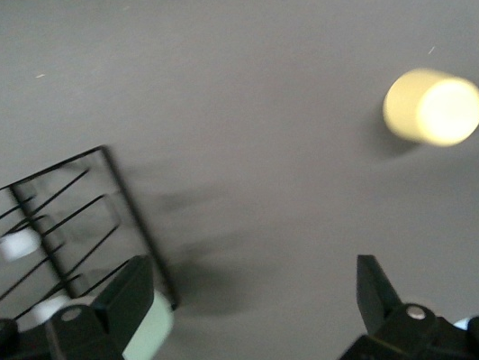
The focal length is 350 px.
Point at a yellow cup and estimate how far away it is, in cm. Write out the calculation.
Pixel: (433, 106)
Opposite edges: (424, 142), (442, 73)
Apparent size = √((442 − 424)² + (142 − 73)²) = 71 px
Actual size ≈ 6.7 cm
Distance from the camera = focal length × actual size / apparent size = 350 × 6.7 / 71 = 33.0 cm
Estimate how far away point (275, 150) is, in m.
0.407
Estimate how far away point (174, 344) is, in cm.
46.7
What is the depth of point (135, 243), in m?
0.437
